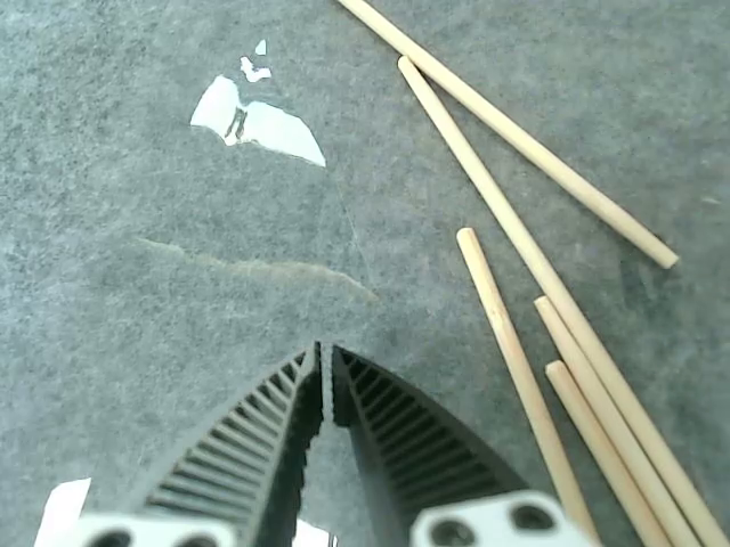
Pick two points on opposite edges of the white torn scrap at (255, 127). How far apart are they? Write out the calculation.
Physical size ≈ 4.9 cm
Endpoints: (202, 97), (324, 165)
Apparent size = sqrt((324 - 202)^2 + (165 - 97)^2) = 140 px
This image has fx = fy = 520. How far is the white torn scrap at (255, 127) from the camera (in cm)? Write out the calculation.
Depth = focal length * physical size / apparent size = 520 * 4.9 / 140 = 18.2 cm
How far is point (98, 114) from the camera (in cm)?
17.8
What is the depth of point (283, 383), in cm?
11.1
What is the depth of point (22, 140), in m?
0.18
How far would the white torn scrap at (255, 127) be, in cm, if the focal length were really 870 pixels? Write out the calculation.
Depth = focal length * physical size / apparent size = 870 * 4.9 / 140 = 30.4 cm
